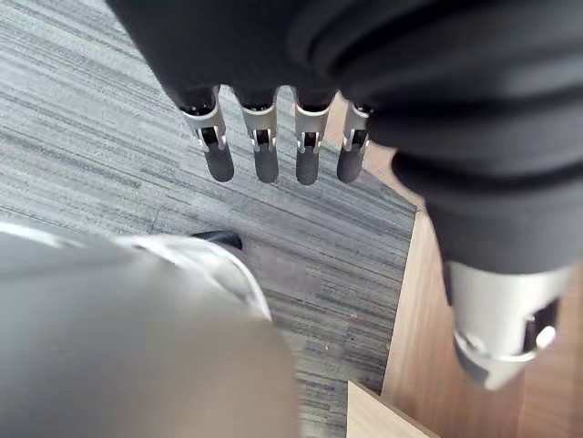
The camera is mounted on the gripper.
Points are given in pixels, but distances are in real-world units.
Question: Compute the norm of the vector from the point at x=373, y=376 to the point at x=242, y=90.
Answer: approx. 0.706 metres

Question: Compute the norm of the vector from the point at x=207, y=213 to the point at x=257, y=28.
Answer: approx. 0.565 metres

Question: Compute the norm of the vector from the point at x=506, y=14 to the point at x=5, y=377.
Answer: approx. 0.158 metres

Question: How far off is the point at x=506, y=14 from whoever took this picture?
Answer: approx. 0.033 metres

Question: How far is the point at x=242, y=90 from me, looking through this camera?
Answer: approx. 0.107 metres

Question: Which sits further from the lens, the point at x=257, y=28 or the point at x=5, y=377?
Answer: the point at x=5, y=377

Question: Of the point at x=207, y=213 and the point at x=209, y=397, which is a longer way from the camera?
Answer: the point at x=207, y=213

Question: What's the camera depth reading for the point at x=373, y=376?
Answer: approx. 0.653 metres

